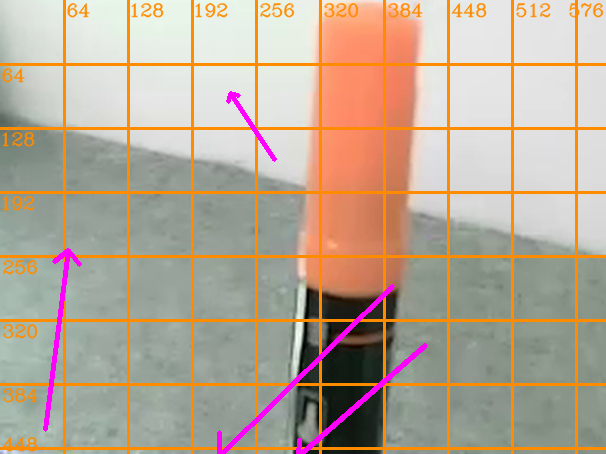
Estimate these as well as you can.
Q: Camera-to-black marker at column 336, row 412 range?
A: 115 mm.
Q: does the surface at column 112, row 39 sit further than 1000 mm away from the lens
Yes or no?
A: No.
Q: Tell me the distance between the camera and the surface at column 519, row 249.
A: 541 mm.
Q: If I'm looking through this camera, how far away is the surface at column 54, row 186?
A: 634 mm.
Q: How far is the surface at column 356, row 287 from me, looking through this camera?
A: 112 mm.
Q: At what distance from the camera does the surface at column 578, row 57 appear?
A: 519 mm.
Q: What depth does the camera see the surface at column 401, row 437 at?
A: 450 mm.
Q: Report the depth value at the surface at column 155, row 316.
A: 533 mm.
